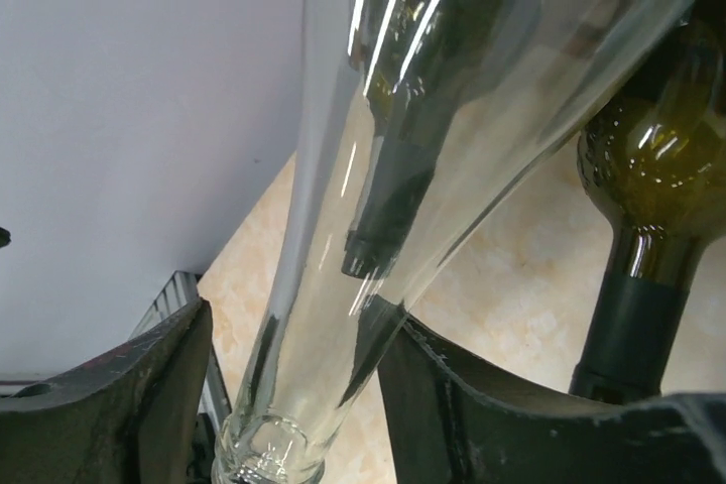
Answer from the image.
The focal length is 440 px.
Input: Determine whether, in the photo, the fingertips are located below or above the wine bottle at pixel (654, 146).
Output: The fingertips appear below the wine bottle at pixel (654, 146) in the photo.
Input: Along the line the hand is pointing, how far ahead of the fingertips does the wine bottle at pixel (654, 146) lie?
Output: Something like 5.3 cm.
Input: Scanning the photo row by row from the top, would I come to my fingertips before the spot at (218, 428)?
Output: Yes.
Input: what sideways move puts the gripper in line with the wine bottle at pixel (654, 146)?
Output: 13.7 cm to the right, approximately.
